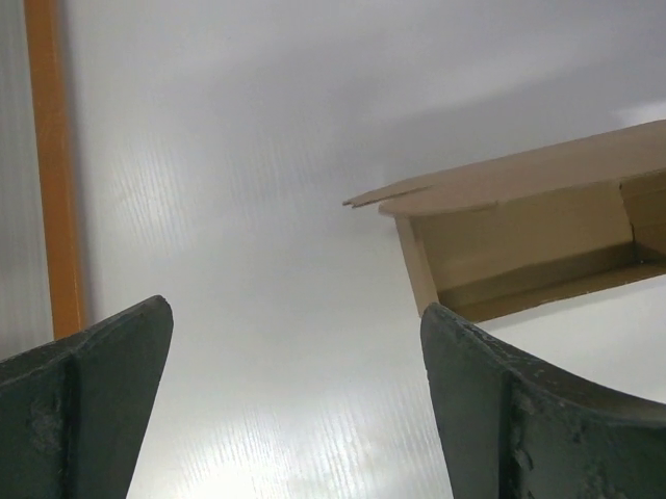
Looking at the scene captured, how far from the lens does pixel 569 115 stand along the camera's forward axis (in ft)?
1.154

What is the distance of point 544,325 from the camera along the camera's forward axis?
343 mm

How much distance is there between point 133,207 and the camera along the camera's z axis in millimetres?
336

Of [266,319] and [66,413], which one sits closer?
[66,413]

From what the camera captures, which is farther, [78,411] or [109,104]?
[109,104]

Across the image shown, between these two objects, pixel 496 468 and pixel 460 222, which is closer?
pixel 496 468

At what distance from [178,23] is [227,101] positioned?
7.4cm

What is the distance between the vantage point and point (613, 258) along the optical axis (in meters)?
0.347

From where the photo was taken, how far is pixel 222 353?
33.3 cm

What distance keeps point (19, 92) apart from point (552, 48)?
0.411 m

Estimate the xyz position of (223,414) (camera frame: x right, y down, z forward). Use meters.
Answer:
(-0.082, 0.124, 0.331)

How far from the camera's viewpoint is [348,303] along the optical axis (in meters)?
0.339

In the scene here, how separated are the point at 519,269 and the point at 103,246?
1.039 ft

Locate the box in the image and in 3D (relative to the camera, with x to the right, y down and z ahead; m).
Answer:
(549, 244), at (0.164, -0.003, 0.346)

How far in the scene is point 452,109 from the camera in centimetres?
34.9

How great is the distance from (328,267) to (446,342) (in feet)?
0.729

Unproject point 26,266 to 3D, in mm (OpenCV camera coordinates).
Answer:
(-229, 13, 323)

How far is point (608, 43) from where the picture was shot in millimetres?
356
